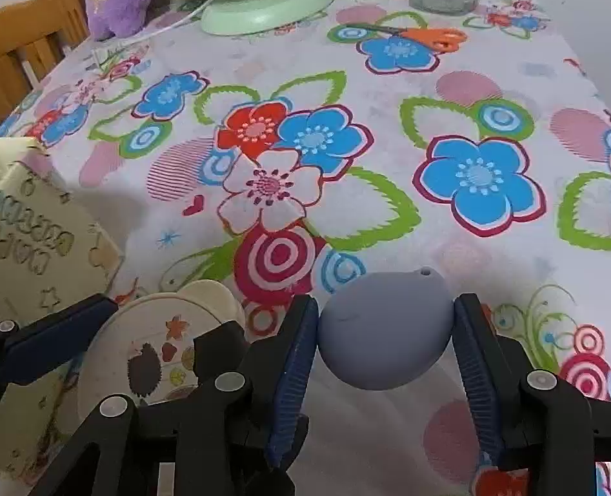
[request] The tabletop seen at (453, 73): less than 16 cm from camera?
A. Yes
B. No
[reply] B.
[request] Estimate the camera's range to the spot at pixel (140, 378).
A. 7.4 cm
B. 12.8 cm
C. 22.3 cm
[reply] B.
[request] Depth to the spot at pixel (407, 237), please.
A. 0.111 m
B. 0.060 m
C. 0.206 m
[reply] C.
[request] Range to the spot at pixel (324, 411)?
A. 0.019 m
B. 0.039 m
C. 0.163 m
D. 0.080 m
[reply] C.
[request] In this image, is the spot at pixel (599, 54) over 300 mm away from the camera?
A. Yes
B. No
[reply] A.
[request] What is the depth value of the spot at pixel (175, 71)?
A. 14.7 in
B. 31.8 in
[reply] A.
